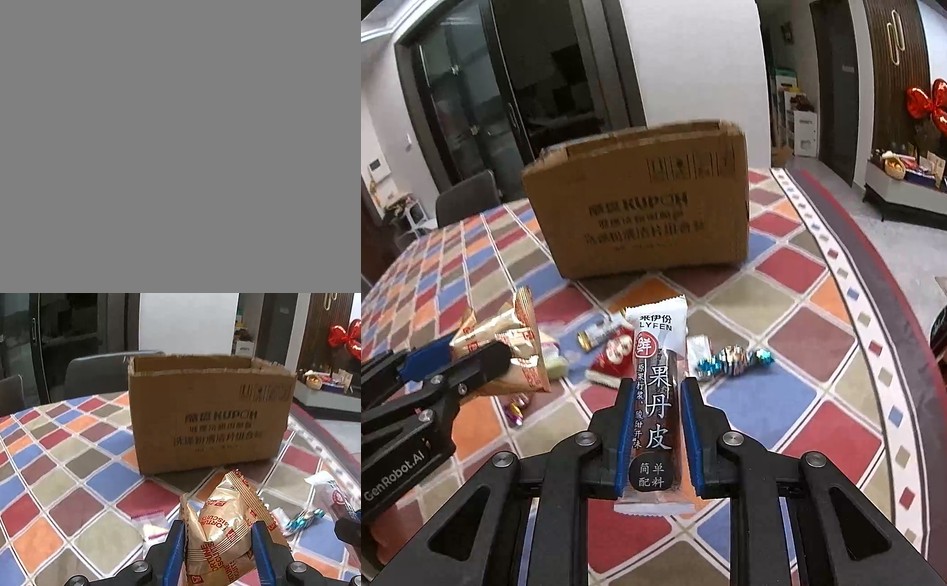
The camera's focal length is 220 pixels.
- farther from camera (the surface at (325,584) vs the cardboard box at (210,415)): The cardboard box at (210,415).
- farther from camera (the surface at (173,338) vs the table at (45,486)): The surface at (173,338).
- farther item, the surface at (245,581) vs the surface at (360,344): The surface at (360,344).
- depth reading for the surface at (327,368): 81.7 inches.
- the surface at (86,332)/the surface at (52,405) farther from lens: The surface at (86,332).
